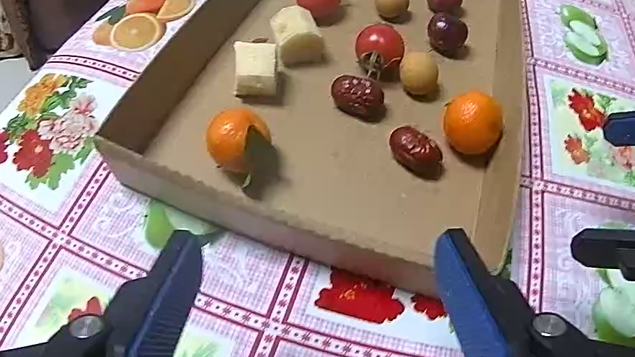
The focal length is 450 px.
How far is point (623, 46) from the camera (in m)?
0.342
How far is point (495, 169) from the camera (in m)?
0.232
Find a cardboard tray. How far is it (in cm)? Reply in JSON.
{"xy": [337, 203], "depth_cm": 22.8}
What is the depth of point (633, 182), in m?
0.244
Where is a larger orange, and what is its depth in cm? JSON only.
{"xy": [473, 115], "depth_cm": 23.3}
